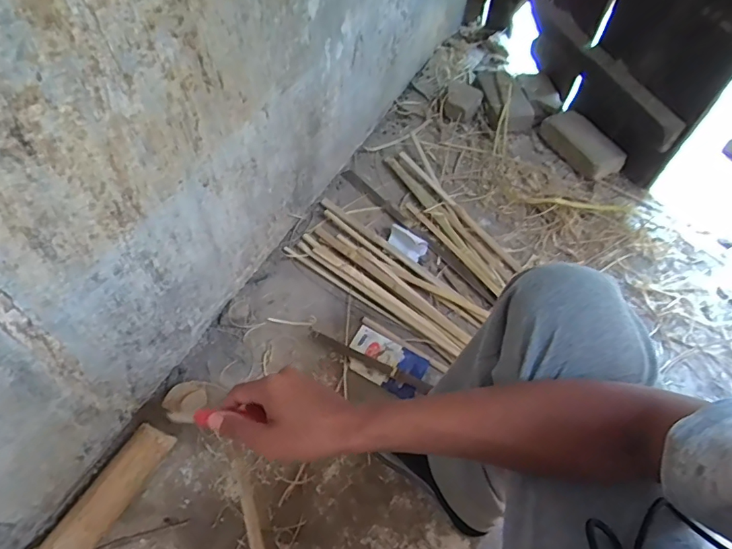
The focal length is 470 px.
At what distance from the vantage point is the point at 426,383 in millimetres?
848

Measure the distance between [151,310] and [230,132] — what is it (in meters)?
0.30

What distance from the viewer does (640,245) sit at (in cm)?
104.3

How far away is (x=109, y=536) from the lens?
71.0cm

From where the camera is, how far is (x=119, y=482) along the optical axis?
27.62 inches

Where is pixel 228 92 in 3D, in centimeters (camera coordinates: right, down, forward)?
(-19.7, -26.2, 67.8)

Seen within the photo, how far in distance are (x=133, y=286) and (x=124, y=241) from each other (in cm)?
7.9

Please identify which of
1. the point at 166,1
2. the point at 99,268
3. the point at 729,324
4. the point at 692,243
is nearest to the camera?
the point at 166,1

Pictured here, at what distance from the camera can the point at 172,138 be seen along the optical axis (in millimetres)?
619

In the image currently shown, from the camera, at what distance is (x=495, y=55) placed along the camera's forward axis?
4.754ft

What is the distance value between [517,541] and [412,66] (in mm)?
1262

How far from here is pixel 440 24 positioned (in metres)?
1.41

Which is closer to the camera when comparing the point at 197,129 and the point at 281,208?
the point at 197,129

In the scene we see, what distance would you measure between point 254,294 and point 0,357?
46.5 cm

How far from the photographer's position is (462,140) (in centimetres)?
125.9

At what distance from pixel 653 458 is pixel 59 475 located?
2.540 ft

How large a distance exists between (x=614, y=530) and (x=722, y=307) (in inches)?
31.54

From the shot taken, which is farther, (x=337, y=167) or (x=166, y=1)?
(x=337, y=167)

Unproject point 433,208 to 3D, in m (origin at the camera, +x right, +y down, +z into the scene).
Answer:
(0.153, -0.150, 1.075)

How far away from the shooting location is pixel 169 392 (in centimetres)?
81.5

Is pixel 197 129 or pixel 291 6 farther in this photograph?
pixel 291 6

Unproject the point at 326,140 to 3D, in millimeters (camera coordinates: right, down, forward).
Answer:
(-86, -293, 1033)

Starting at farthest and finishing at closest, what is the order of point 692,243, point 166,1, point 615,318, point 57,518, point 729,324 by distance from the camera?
point 692,243 > point 729,324 > point 57,518 > point 166,1 > point 615,318
